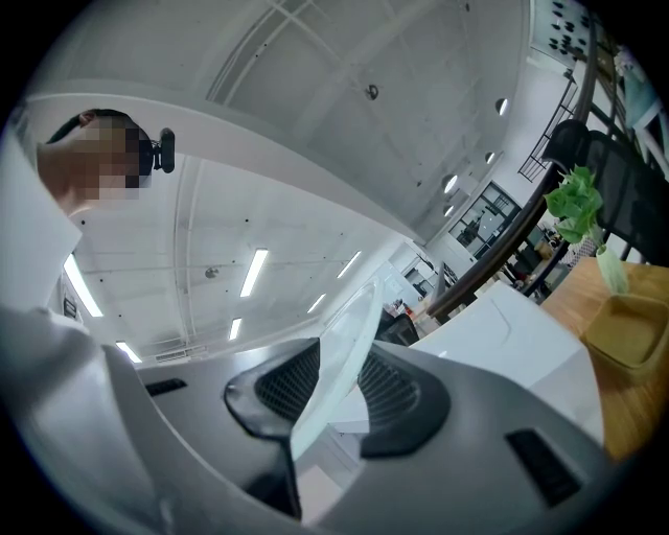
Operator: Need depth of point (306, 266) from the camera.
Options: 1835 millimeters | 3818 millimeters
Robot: 3818 millimeters
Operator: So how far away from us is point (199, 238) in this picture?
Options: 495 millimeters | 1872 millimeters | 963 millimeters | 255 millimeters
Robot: 1872 millimeters
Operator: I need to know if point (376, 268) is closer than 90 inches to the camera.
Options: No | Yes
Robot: No
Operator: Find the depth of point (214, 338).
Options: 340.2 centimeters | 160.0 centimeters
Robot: 340.2 centimeters
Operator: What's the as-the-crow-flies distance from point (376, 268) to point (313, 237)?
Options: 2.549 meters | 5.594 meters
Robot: 2.549 meters
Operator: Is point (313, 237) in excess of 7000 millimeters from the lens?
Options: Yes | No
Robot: No
